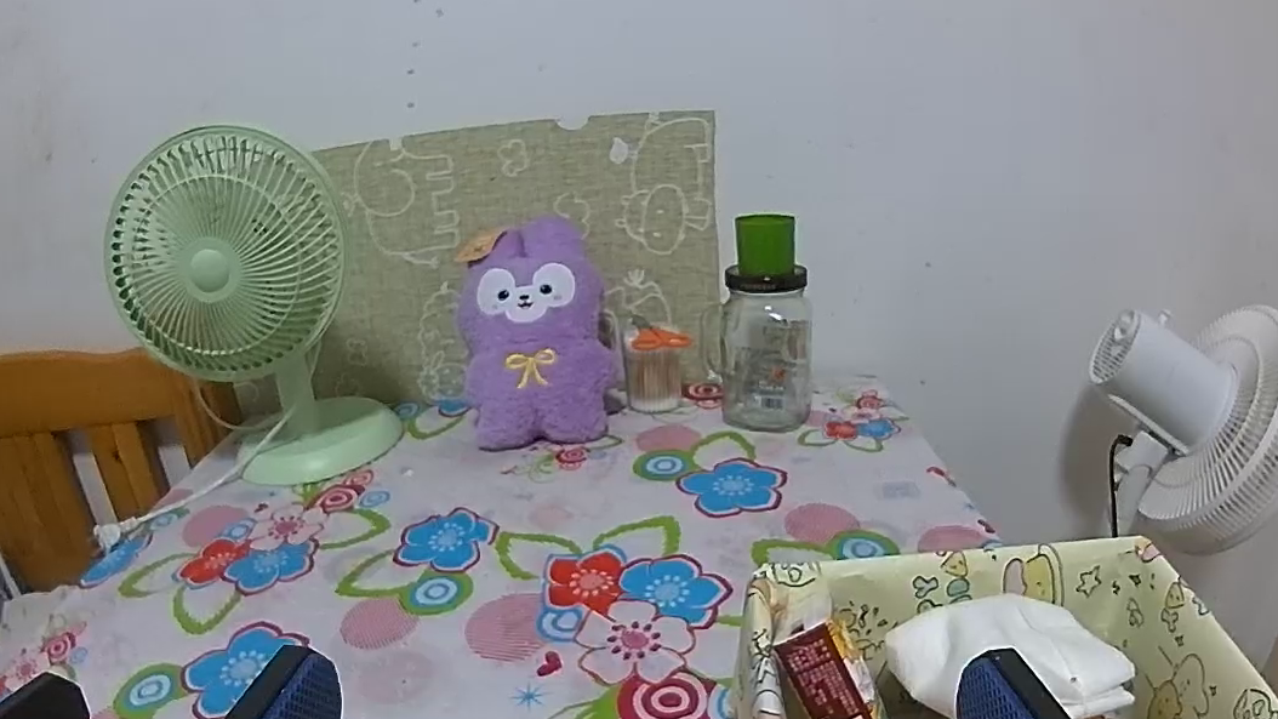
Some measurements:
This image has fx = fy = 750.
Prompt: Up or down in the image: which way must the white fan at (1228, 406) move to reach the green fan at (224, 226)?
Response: Up

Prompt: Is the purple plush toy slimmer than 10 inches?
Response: Yep

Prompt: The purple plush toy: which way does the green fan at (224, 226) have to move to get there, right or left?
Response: Right

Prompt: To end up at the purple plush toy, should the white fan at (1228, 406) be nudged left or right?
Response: Left

